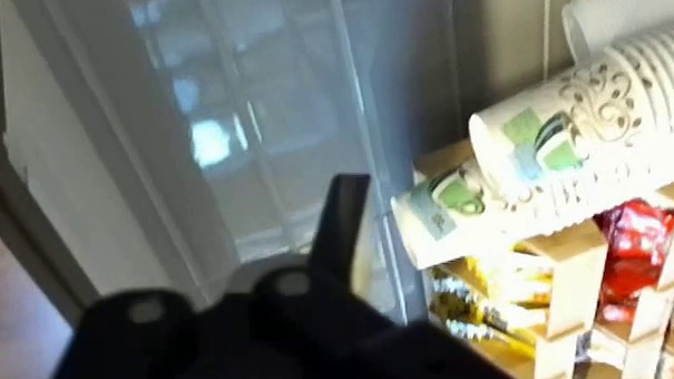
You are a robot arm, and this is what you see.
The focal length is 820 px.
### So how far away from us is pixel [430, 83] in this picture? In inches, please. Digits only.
31.2

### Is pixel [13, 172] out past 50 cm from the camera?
no

